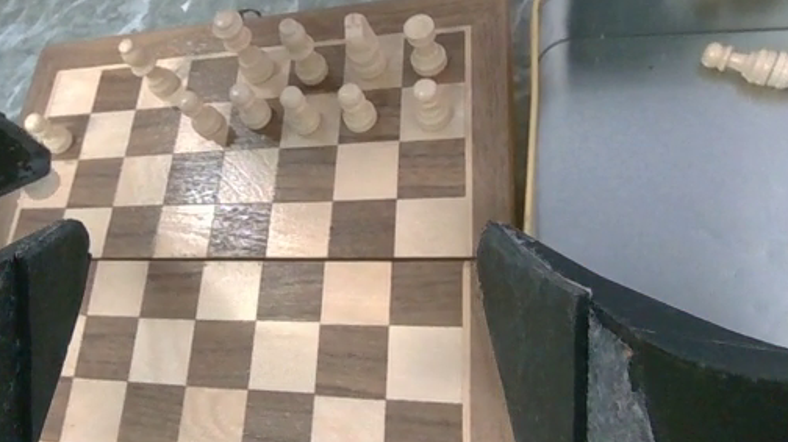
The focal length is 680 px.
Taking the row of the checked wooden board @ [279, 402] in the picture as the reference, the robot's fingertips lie above it.
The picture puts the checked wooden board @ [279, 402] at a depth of 0.29 m.
